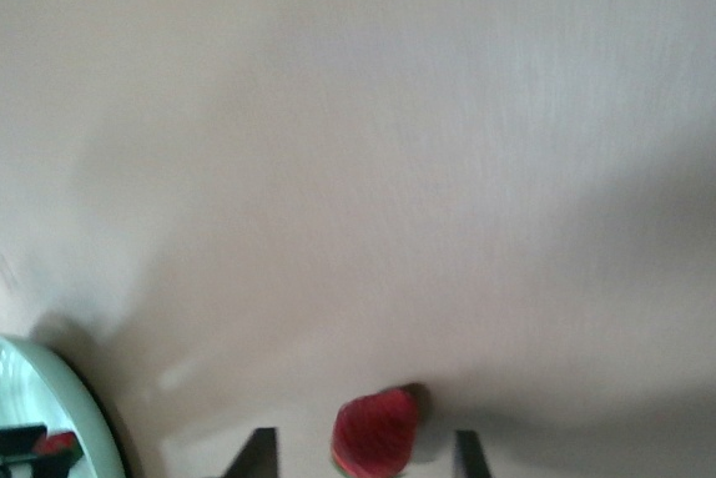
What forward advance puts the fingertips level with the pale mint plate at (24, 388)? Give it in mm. 217 mm or so.
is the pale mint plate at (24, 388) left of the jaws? yes
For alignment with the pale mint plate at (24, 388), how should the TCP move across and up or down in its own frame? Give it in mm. It's 288 mm left and 54 mm down.
